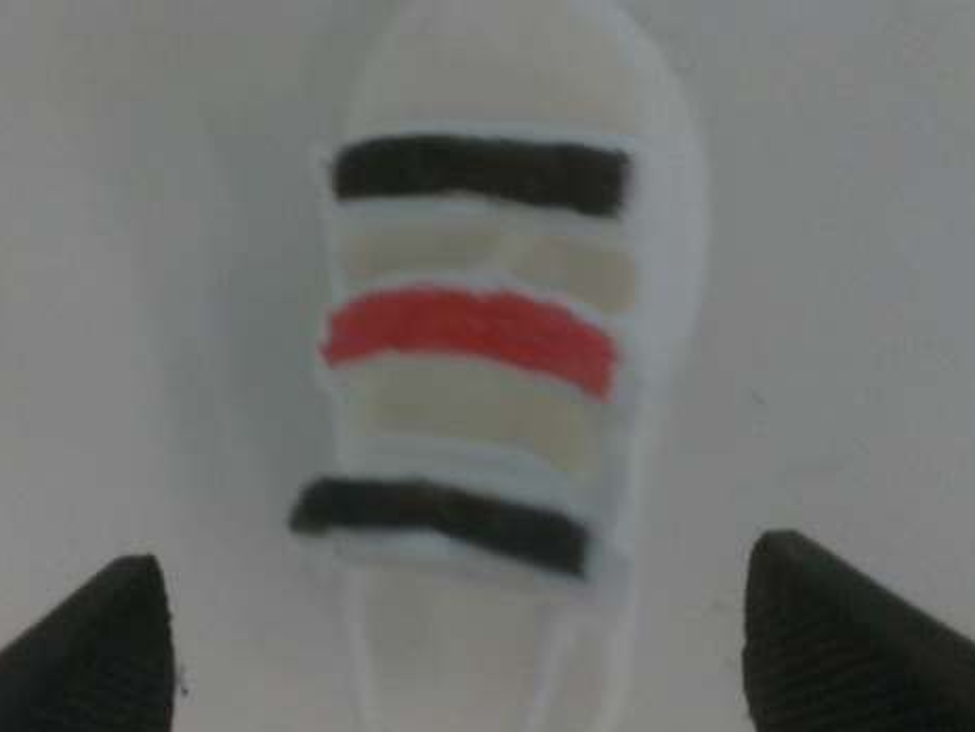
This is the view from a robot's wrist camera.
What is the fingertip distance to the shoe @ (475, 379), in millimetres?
29 mm
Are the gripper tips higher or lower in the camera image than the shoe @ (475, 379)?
lower
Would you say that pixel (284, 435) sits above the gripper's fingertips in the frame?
yes
